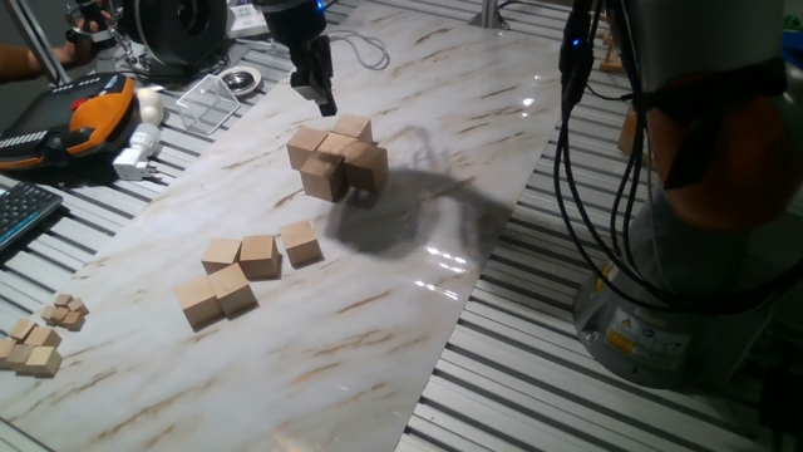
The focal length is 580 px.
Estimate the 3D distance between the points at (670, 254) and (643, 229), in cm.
4.4
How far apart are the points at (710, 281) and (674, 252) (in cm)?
4.9
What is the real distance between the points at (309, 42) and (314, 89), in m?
0.06
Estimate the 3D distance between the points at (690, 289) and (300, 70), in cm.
54.2
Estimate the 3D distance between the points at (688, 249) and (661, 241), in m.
0.03
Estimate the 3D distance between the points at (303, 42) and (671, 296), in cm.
54.5
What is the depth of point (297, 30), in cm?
72.6
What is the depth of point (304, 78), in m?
0.74
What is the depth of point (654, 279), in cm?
67.1
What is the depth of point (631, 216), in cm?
70.9
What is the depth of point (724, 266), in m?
0.65
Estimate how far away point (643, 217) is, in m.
0.69
